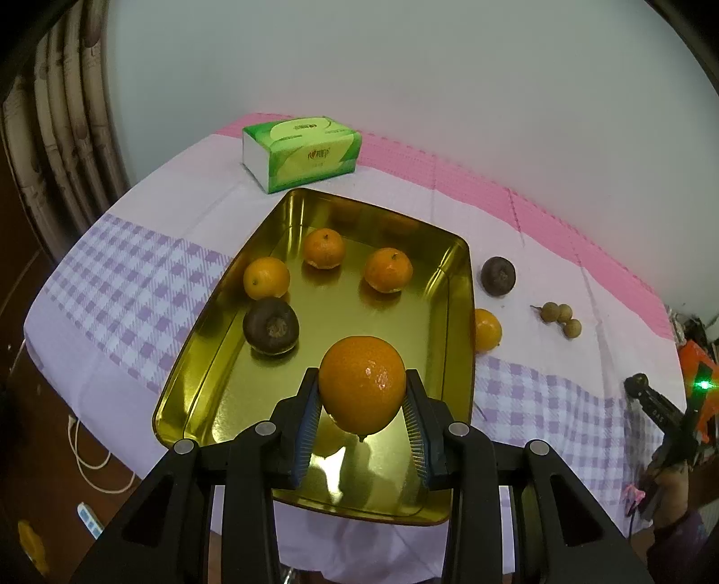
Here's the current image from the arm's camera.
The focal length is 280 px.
which is nearer, the spot at column 250, row 151 or the tabletop @ column 539, row 251
=> The spot at column 250, row 151 is nearer the lens.
which is nearer, the green tissue box @ column 302, row 151 or the gold tray @ column 224, row 373
=> The gold tray is nearer the lens.
which is nearer, the spot at column 329, row 360 or the spot at column 538, row 333
=> The spot at column 329, row 360 is nearer the lens.
